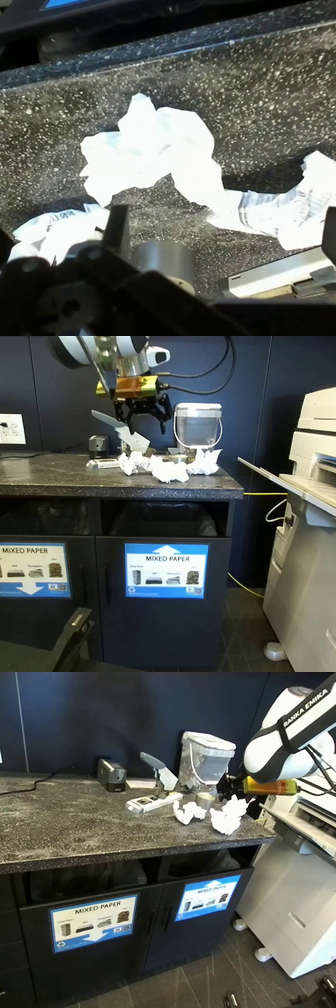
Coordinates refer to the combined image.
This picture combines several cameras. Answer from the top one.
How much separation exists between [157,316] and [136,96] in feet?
0.75

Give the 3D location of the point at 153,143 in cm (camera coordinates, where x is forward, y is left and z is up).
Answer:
(31.0, 1.2, 2.1)

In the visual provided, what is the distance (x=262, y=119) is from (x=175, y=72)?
0.280 feet

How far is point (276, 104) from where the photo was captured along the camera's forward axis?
29.6 centimetres

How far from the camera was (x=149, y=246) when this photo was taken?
17.88 inches

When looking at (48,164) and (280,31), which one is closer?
(280,31)

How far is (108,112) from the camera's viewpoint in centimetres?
30.7

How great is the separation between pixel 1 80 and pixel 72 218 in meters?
0.16

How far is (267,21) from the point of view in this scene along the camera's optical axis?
0.26 m

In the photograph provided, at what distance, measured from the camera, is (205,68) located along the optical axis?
276 millimetres

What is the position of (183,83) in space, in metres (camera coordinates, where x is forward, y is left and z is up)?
(0.285, -0.012, 0.066)

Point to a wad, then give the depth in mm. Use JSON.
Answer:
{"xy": [146, 150], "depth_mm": 317}

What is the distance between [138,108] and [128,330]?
0.722ft

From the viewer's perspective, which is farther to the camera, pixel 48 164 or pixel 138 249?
pixel 138 249

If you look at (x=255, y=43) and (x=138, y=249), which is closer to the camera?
(x=255, y=43)

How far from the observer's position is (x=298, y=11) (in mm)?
261

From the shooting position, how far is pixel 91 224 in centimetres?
39.8

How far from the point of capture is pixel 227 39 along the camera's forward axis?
262 mm

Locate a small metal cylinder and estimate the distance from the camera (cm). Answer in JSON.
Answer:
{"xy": [164, 262], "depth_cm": 44.1}
